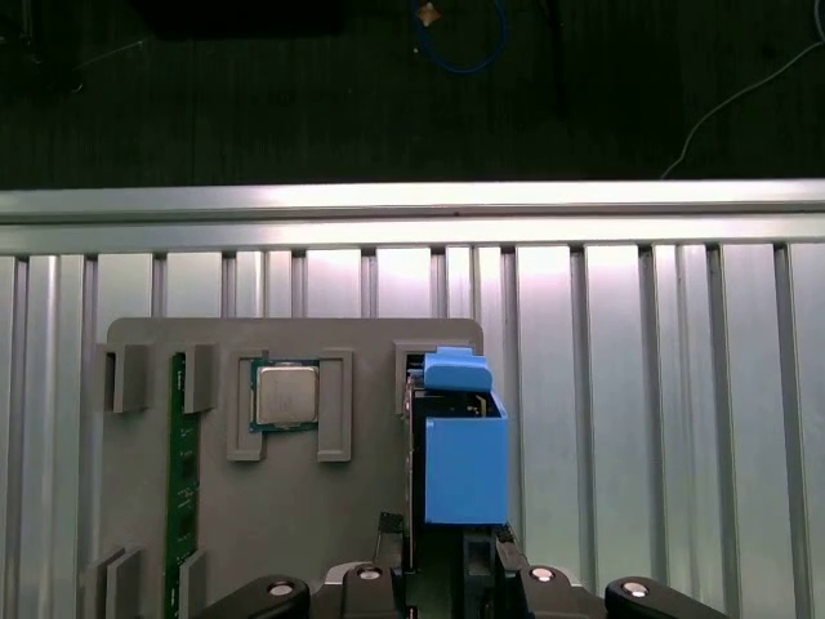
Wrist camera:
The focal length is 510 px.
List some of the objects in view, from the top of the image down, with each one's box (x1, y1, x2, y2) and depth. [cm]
1. blue cable: [412, 0, 508, 75], 112.7 cm
2. gray plastic tray: [84, 319, 482, 619], 27.3 cm
3. green RAM module: [162, 353, 199, 619], 25.5 cm
4. silver CPU processor: [254, 364, 318, 427], 26.7 cm

